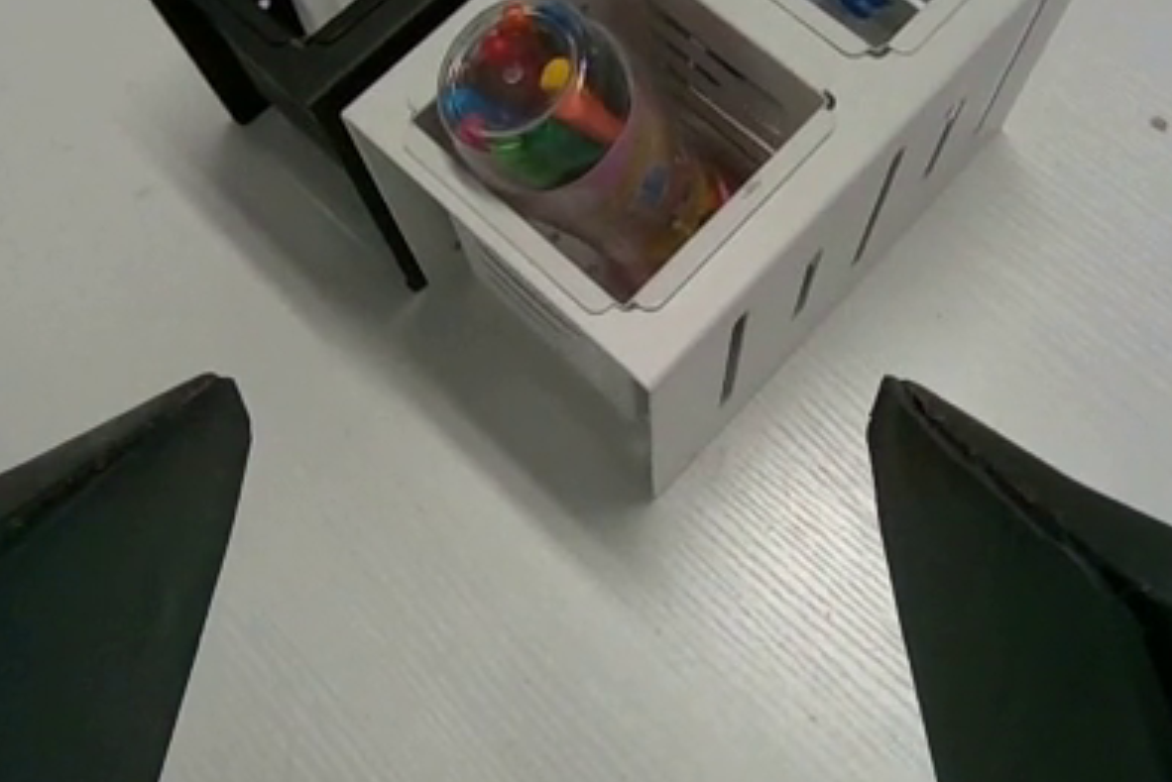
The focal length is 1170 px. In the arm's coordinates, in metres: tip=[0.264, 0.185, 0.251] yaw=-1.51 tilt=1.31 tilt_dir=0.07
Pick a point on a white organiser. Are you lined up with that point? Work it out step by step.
White organiser: pixel (846, 126)
Where the gripper would land if it went straight down: (627, 644)
Error right in the picture: about 0.059 m
Error up in the picture: about 0.106 m
Picture right, in the arm's axes = (cos(yaw), sin(yaw)) = (cos(-1.51), sin(-1.51)) = (0.061, -0.998)
Picture up, in the arm's axes = (-sin(yaw), cos(yaw)) = (0.998, 0.061)
Move = error right * picture right + error up * picture up = 0.059 * (0.061, -0.998) + 0.106 * (0.998, 0.061) = (0.109, -0.052) m
Goal = tip + move = (0.264, 0.185) + (0.109, -0.052) = (0.373, 0.133) m
Length of the move = sqrt(0.109^2 + (-0.052)^2) = 0.121 m
Lined up (within 0.02 m)? 0.121 >= 0.02, so no
